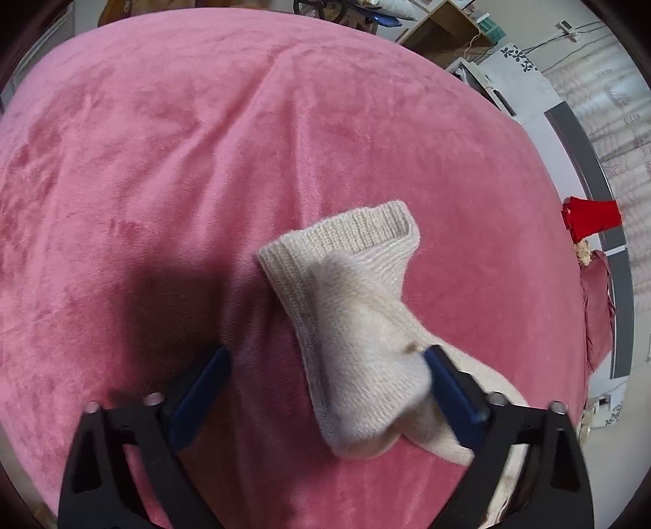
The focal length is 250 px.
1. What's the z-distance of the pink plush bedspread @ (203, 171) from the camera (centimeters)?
Around 11.1 cm.
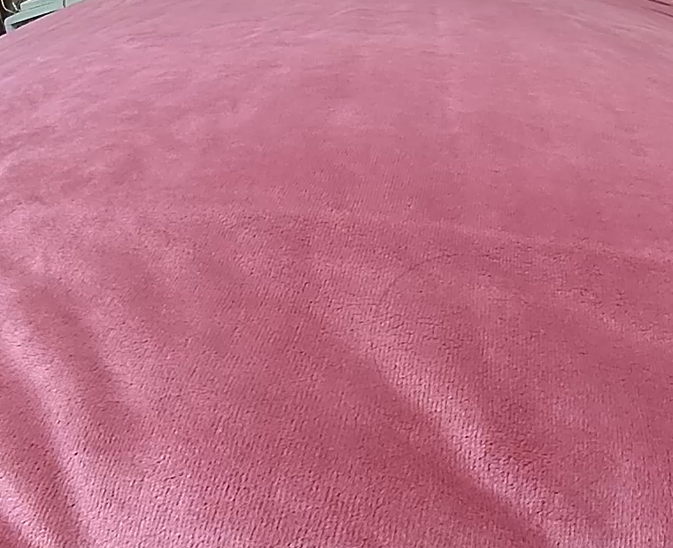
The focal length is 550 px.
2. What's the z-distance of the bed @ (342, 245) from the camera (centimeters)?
Around 15.9 cm.
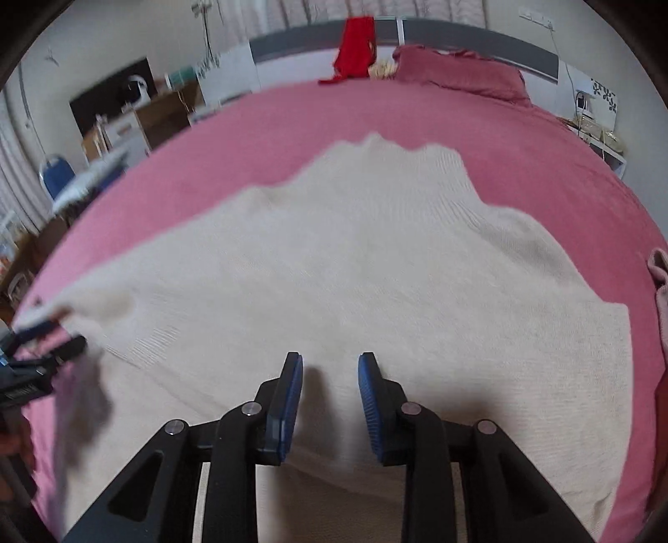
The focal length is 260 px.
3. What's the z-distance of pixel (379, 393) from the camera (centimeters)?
Around 9.3 cm.
